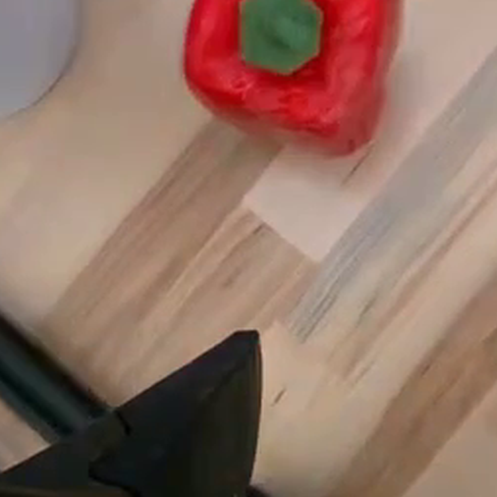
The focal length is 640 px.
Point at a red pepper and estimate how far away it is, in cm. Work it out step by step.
Pixel: (293, 26)
Edge pixels: (192, 8), (392, 53)
Size in pixels = √((392 − 192)² + (53 − 8)²) = 205 px
True size ≈ 6.6 cm
Depth = focal length × true size ÷ size in pixels = 640 × 6.6 ÷ 205 = 20.6 cm
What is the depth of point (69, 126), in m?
0.279
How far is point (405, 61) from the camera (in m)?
0.269
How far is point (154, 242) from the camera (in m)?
0.274
